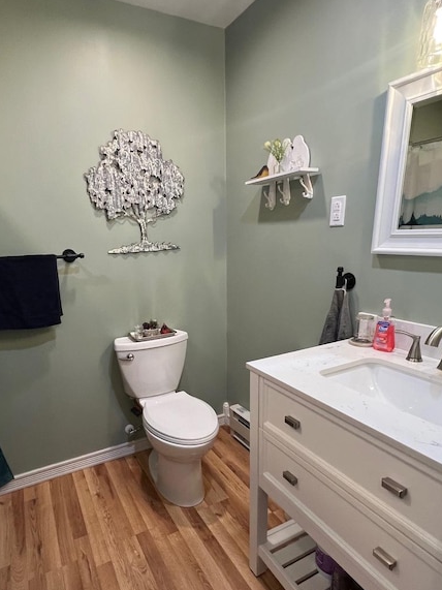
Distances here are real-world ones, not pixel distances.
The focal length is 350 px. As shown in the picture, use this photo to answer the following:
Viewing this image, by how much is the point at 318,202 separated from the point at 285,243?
27 centimetres

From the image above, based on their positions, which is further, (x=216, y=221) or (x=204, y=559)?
(x=216, y=221)

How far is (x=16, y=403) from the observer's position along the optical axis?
1700mm

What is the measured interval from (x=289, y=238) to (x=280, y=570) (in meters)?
1.43

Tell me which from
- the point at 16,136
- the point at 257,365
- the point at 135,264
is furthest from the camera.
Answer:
the point at 135,264

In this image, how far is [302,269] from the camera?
176cm

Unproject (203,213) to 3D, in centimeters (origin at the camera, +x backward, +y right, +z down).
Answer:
(-218, -11, -47)

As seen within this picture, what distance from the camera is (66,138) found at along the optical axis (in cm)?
175

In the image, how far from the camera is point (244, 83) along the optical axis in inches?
80.0

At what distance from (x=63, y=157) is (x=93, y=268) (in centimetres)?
54

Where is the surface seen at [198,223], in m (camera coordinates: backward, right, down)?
(-2.17, -0.14, -0.41)

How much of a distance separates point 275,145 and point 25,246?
1300mm

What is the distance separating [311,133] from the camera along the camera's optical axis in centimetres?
167

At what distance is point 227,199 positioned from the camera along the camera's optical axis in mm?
2247

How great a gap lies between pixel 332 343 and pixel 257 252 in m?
0.77

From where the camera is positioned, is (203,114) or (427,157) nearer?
(427,157)

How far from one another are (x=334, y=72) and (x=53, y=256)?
1448 millimetres

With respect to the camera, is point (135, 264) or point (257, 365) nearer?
point (257, 365)

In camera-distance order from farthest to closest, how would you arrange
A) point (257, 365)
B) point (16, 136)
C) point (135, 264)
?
point (135, 264) → point (16, 136) → point (257, 365)

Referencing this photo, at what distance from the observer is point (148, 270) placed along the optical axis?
2.02 metres

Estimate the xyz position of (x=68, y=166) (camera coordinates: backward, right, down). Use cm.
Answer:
(-176, -76, -62)

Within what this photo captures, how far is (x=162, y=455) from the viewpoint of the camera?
159 centimetres

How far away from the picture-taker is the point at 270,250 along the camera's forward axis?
194 cm
